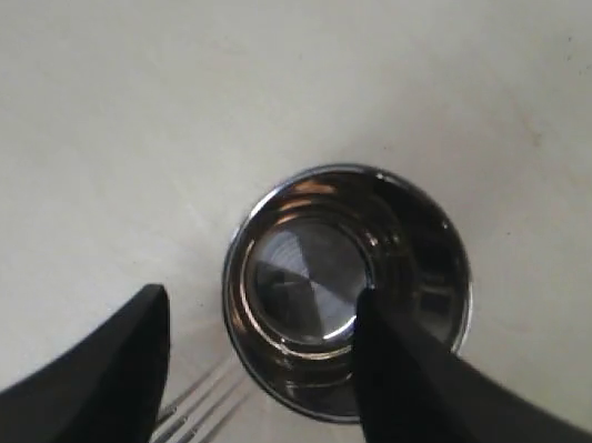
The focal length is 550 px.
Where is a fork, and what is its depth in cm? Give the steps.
Location: (216, 396)
Endpoints: (170, 403), (214, 439)
Size in pixels = sqrt((214 - 170)^2 + (439 - 403)^2) = 57 px
Physical size: about 2.2 cm
Distance = focal length * physical size / size in pixels = 550 * 2.2 / 57 = 21.2 cm
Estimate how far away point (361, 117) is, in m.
0.231
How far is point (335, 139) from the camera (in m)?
0.229
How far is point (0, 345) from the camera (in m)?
0.218
